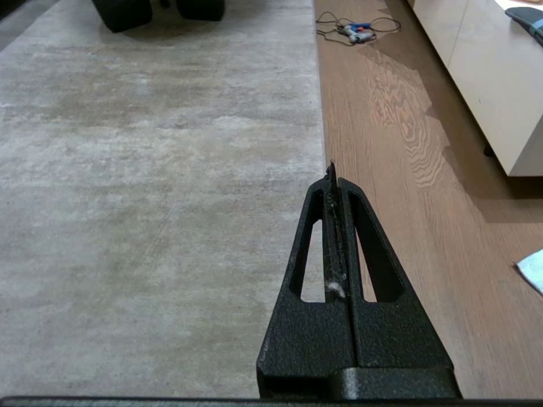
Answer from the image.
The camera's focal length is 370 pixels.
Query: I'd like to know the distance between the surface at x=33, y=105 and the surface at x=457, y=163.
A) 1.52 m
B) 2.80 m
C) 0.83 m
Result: A) 1.52 m
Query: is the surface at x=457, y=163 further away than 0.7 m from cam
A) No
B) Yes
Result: B) Yes
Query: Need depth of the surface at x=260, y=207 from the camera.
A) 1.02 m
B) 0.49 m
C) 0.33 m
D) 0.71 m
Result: A) 1.02 m
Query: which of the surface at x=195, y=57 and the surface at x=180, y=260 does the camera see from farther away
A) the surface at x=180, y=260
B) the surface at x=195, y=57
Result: B) the surface at x=195, y=57
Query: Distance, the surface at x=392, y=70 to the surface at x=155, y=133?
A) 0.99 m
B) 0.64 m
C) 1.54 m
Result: A) 0.99 m
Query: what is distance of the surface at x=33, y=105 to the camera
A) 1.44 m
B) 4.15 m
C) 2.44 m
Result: A) 1.44 m
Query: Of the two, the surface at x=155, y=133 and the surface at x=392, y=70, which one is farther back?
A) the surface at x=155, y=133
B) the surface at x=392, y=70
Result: B) the surface at x=392, y=70
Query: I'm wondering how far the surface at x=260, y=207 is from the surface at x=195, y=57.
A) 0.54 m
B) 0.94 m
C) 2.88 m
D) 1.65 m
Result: B) 0.94 m
